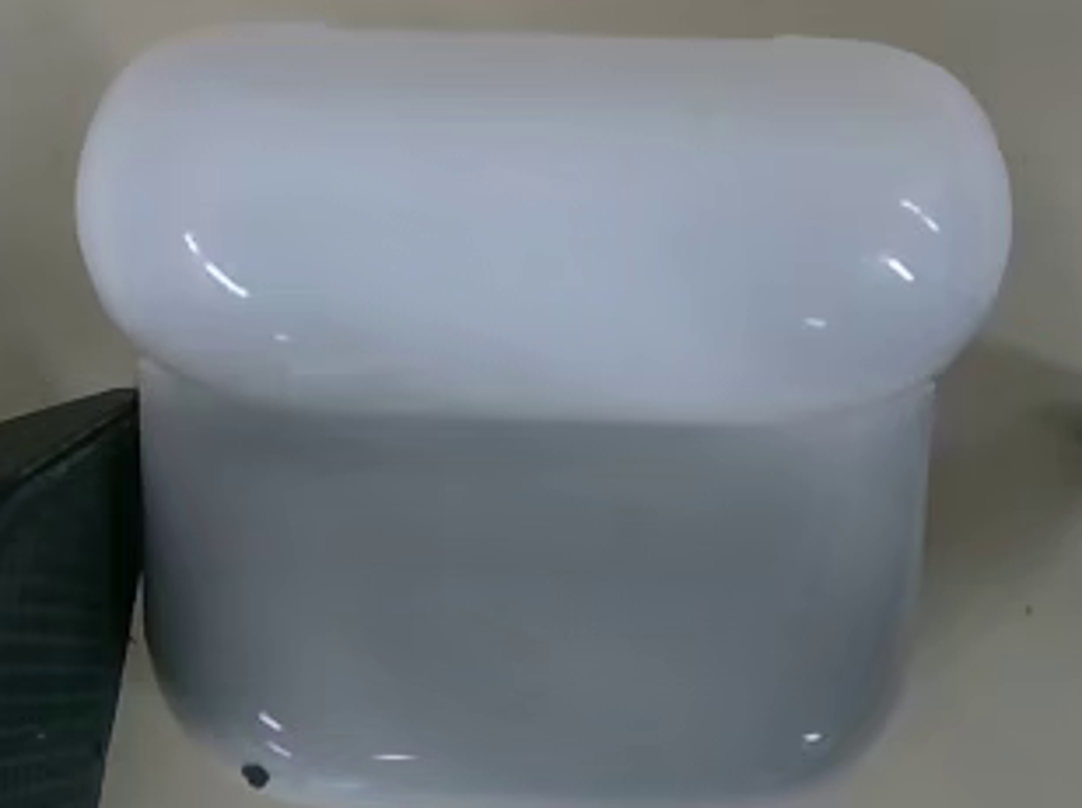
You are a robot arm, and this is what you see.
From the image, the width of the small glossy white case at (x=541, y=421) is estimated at 5 cm.
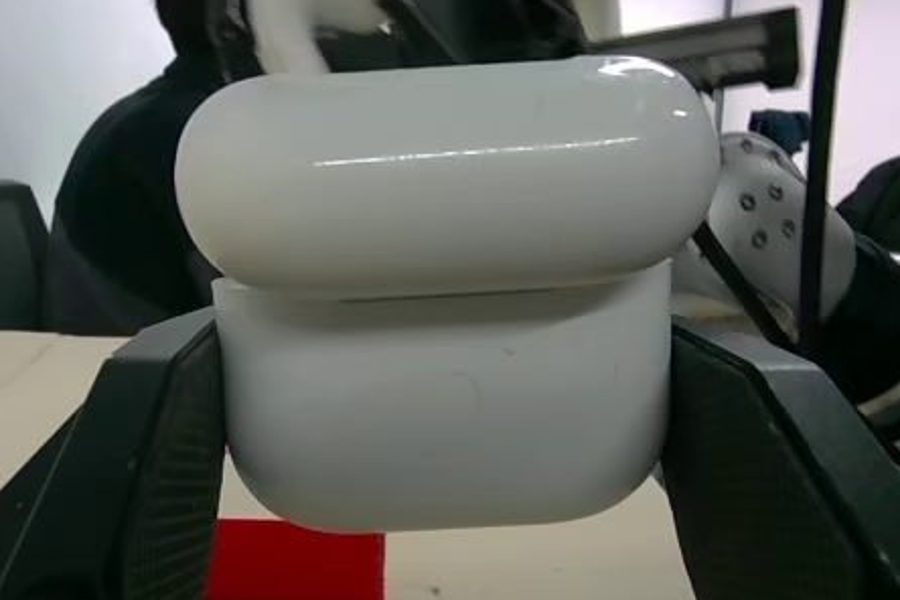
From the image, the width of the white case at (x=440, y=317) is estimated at 5 cm.
